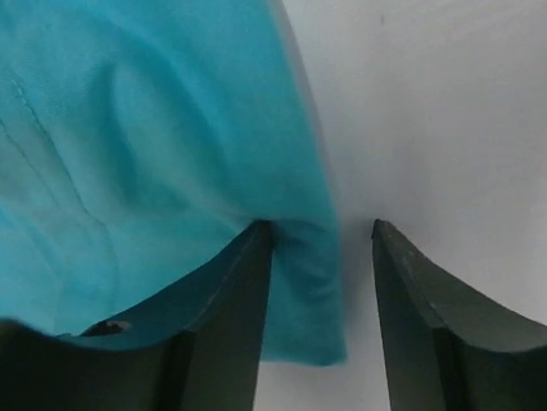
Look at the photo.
From this vantage point, how far off is the teal t-shirt at <105, 52>?
A. 13.4 cm B. 3.4 cm C. 6.7 cm D. 1.7 cm
A. 13.4 cm

Where along the depth axis is point <475, 54>, counting from the camera?
A. 18.0 cm B. 7.8 cm C. 11.9 cm
C. 11.9 cm

How far away from the viewer does point <91, 127> sit?
A. 22.6 cm B. 35.4 cm C. 14.5 cm D. 9.2 cm
C. 14.5 cm

camera to point <143, 44> distance pls
A. 8.2 cm B. 13.1 cm C. 21.0 cm
B. 13.1 cm

